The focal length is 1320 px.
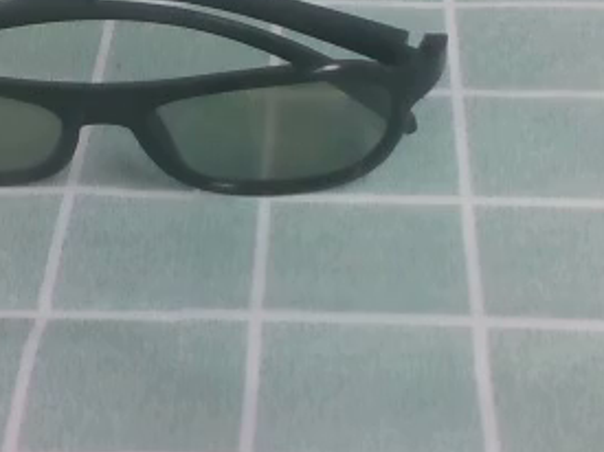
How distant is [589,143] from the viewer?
0.33 metres

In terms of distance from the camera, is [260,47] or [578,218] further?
[260,47]

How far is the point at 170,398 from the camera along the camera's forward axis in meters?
0.28

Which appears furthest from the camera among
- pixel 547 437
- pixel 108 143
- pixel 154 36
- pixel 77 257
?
pixel 154 36

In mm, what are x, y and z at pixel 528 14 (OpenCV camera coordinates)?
(63, -59, 370)

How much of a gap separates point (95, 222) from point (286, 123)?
2.13 inches

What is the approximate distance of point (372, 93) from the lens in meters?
0.33

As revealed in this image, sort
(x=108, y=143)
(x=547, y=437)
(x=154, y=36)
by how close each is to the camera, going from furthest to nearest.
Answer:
1. (x=154, y=36)
2. (x=108, y=143)
3. (x=547, y=437)

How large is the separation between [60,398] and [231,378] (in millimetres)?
36

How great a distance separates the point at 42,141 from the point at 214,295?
0.07 metres

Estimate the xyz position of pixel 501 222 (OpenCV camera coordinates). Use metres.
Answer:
(0.046, -0.001, 0.312)

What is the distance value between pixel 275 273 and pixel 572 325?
2.57 inches

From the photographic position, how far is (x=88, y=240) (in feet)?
1.01

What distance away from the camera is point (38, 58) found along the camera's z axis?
35.7 centimetres

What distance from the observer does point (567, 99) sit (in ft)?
1.13

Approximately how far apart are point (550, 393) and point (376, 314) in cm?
4.0

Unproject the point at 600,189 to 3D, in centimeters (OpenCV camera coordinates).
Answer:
(7.1, -0.9, 32.0)

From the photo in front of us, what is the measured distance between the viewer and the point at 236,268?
0.30 metres

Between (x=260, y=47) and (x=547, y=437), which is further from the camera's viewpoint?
(x=260, y=47)

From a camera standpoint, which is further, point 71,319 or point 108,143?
point 108,143

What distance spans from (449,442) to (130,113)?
0.11 metres

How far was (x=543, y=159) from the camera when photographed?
1.075 ft

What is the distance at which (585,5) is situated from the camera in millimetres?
372
